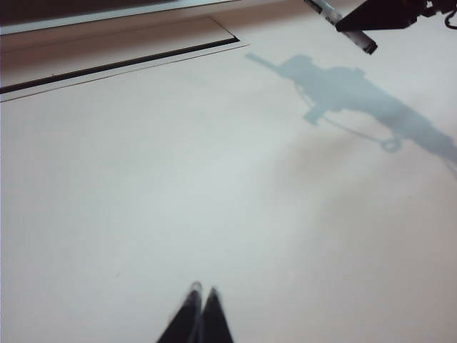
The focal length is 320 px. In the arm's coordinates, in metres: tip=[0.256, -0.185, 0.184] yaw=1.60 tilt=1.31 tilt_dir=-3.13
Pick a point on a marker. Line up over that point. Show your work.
Marker: at (330, 13)
Going straight down, the gripper lands: below the picture
Offset right in the picture: about 0.122 m
Offset up in the picture: about 0.385 m
Picture right, in the arm's axes = (cos(yaw), sin(yaw)) = (cos(1.60), sin(1.60)) = (-0.029, 1.000)
Picture up, in the arm's axes = (-sin(yaw), cos(yaw)) = (-1.000, -0.029)
Move = offset right * picture right + offset up * picture up = 0.122 * (-0.029, 1.000) + 0.385 * (-1.000, -0.029) = (-0.389, 0.111) m
New position = tip + move = (0.256, -0.185) + (-0.389, 0.111) = (-0.133, -0.074) m
Length of the move = sqrt((-0.389)^2 + 0.111^2) = 0.405 m
Lined up before the move (within 0.02 m)? 0.405 >= 0.02, so no
